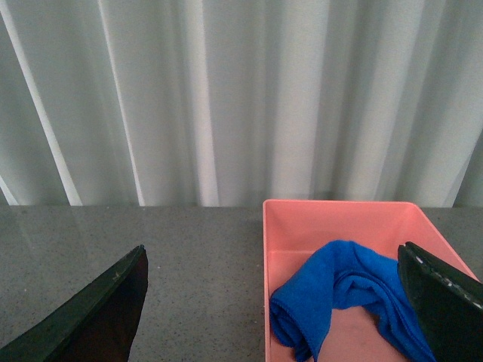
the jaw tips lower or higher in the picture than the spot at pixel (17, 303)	higher
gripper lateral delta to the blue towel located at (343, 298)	5.4 inches right
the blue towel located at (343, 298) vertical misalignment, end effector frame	11.3 inches down
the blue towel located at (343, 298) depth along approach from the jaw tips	8.5 inches
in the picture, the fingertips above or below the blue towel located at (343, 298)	above
